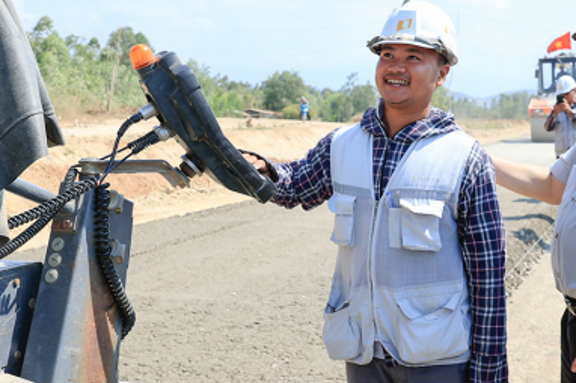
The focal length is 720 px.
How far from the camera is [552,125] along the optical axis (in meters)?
9.78

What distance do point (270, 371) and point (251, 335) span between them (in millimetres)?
711

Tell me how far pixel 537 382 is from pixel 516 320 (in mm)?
1297

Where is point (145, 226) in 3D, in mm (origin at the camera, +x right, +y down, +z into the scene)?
(-1945, 478, 10199)

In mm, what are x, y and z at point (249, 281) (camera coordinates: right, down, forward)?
(-373, 881, 7276)

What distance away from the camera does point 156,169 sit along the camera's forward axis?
221cm

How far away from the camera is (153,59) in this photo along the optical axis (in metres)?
2.07

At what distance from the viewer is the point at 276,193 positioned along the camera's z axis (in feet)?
9.30

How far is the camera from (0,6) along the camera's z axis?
175cm

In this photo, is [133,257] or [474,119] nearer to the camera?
[133,257]

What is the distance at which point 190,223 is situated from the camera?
10.4 meters

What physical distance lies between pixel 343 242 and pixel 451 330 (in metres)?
0.49

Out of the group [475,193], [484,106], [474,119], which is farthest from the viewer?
[484,106]

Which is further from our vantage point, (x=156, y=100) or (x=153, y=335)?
(x=153, y=335)

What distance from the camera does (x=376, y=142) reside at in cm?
270

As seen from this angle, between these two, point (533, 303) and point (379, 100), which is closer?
point (379, 100)

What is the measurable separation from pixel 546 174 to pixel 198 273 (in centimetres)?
474

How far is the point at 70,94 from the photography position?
85.4 feet

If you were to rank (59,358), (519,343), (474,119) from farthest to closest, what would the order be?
(474,119), (519,343), (59,358)

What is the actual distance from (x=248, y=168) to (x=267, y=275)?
213 inches

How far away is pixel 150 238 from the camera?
367 inches

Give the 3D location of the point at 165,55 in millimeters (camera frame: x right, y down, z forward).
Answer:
(-348, -388, 2074)

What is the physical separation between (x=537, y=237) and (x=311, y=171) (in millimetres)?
7347
